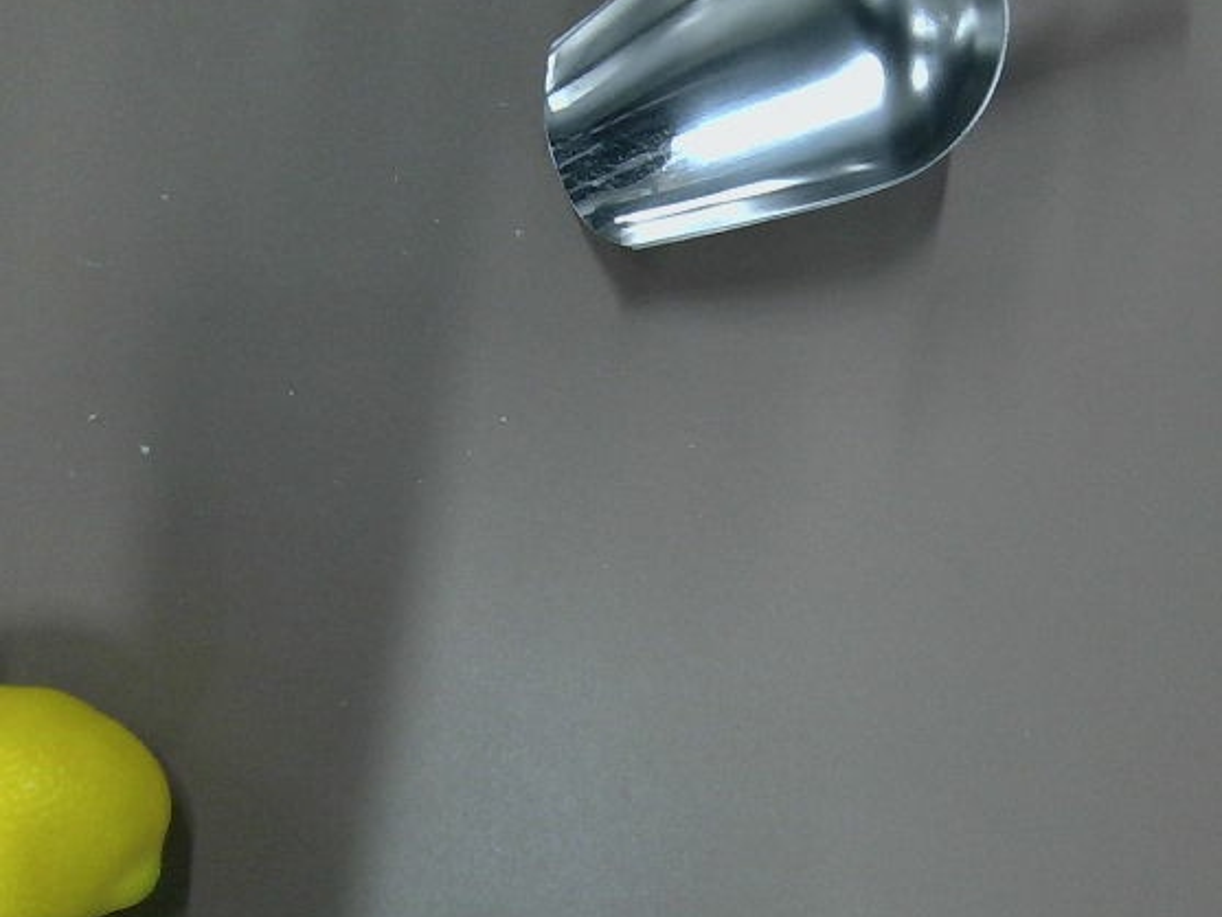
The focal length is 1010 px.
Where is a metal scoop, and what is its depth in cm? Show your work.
Pixel: (742, 88)
Edge pixels: (547, 102), (986, 102)
Apparent span = 986 - 547 = 439 px
Actual span ≈ 13.8 cm
Distance = focal length × actual span / apparent span = 1010 × 13.8 / 439 = 31.7 cm
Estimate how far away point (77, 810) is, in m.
0.293
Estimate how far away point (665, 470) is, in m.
0.352
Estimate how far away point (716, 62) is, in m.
0.322
